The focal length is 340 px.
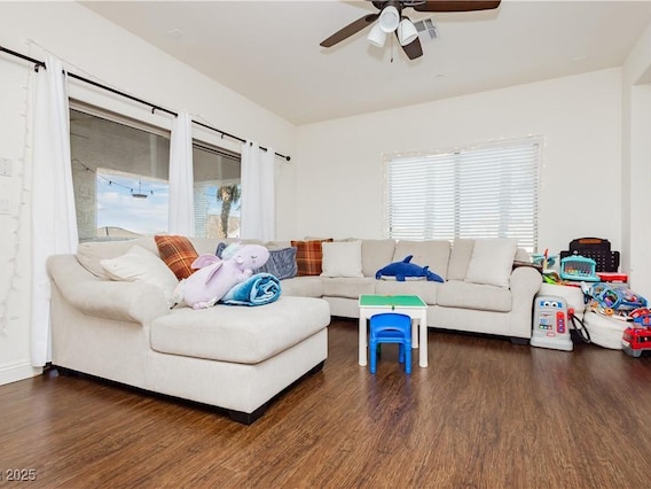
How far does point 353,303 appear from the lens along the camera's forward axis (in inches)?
145

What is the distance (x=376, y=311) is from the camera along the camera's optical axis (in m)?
2.35

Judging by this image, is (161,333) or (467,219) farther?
(467,219)

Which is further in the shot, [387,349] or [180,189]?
[180,189]

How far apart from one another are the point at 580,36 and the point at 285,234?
402 centimetres

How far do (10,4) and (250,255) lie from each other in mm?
2265

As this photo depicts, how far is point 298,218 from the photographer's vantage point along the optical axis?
17.9ft

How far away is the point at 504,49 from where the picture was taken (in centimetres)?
315

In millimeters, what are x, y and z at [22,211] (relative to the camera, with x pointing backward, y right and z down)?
(-2344, -2021, -218)

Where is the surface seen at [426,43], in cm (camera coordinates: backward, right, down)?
(-306, 93, -184)

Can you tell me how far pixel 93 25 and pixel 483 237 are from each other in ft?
14.4

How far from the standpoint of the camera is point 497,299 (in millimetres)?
2920

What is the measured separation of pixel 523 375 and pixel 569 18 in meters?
2.83

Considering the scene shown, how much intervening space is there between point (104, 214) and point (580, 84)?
4.96 meters

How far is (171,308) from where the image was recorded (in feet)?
7.11

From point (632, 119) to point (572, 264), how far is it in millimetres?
1484

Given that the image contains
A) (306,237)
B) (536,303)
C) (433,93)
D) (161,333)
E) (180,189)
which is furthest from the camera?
(306,237)

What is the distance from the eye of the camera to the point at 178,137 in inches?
133

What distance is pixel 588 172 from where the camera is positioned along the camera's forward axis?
359 centimetres

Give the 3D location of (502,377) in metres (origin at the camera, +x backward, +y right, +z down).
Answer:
(-2.17, 1.16, 0.86)

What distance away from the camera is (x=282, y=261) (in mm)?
3724

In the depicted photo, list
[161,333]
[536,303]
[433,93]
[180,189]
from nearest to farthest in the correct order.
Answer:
[161,333]
[536,303]
[180,189]
[433,93]

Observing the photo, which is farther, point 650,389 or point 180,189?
point 180,189
